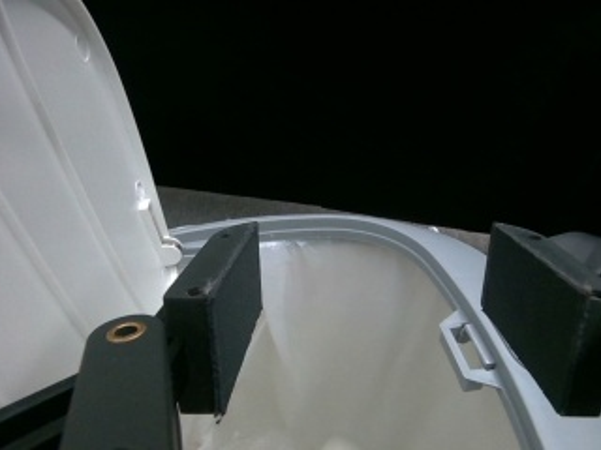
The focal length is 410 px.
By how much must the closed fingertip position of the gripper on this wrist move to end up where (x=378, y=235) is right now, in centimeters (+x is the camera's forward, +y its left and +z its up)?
(10.9, -2.3, 0.2)

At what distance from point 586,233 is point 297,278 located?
1.46 metres

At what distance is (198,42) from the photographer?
1317 millimetres

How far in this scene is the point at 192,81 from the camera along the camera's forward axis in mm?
1412

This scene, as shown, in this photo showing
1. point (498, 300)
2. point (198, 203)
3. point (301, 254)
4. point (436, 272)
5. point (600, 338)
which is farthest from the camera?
point (198, 203)

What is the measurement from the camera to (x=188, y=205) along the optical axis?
185.6 centimetres

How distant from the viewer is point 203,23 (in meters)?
1.27

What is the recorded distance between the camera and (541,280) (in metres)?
0.08

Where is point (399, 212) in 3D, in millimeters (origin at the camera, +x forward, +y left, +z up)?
(1502, -371, 45)

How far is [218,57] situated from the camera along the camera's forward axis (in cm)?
132.6

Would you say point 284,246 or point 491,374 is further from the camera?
point 284,246

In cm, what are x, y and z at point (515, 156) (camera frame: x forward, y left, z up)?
(122.5, -67.8, 21.6)

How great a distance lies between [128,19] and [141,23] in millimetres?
44

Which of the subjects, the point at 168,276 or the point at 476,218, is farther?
the point at 476,218

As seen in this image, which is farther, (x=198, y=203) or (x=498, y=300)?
(x=198, y=203)

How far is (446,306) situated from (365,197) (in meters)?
1.32

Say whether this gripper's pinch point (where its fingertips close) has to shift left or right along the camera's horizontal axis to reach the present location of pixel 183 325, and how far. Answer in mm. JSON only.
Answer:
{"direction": "left", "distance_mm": 41}

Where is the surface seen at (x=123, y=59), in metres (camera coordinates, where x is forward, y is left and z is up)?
(1.444, 0.600, 0.566)

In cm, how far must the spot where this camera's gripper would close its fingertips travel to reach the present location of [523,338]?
4.3

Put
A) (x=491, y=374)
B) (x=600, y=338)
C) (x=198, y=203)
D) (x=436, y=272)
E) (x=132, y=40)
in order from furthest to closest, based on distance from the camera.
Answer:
(x=198, y=203) → (x=132, y=40) → (x=436, y=272) → (x=491, y=374) → (x=600, y=338)

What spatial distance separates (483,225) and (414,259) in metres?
1.36

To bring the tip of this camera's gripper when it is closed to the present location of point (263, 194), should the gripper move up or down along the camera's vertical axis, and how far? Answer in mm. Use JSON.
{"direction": "up", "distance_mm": 130}

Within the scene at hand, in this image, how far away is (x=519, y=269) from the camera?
0.09 meters

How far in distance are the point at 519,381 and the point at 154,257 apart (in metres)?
0.16

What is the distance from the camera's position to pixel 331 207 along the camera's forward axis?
5.192 ft

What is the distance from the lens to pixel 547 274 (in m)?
0.08

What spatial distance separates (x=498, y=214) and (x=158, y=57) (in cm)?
127.8
